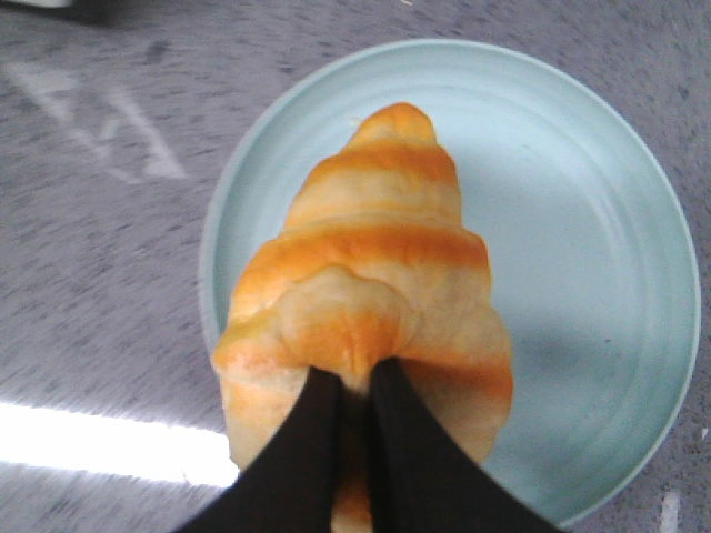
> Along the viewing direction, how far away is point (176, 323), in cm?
22cm
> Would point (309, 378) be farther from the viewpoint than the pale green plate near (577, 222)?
No
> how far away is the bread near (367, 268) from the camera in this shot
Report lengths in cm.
12cm
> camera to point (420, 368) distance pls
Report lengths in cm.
12cm
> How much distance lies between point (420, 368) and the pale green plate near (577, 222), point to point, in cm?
16cm
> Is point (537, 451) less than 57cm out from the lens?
Yes
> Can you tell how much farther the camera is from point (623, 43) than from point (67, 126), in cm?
4cm
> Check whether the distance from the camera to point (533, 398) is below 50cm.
Yes
